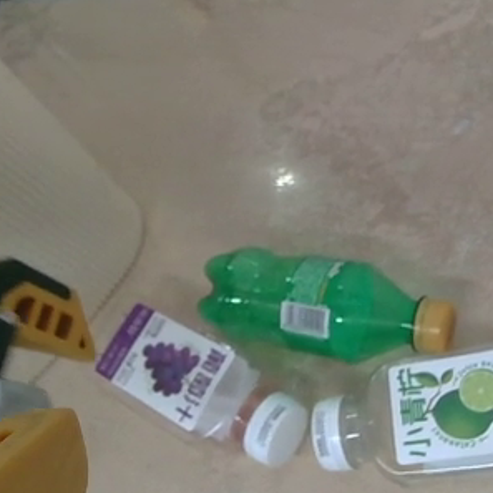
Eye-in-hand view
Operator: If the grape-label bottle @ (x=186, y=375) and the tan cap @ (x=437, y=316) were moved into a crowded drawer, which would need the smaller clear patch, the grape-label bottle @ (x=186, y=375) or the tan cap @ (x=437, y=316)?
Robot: The tan cap
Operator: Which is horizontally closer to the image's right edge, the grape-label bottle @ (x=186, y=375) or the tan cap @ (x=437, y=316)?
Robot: The tan cap
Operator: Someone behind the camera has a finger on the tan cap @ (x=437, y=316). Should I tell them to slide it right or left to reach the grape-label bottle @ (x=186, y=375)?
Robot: Left
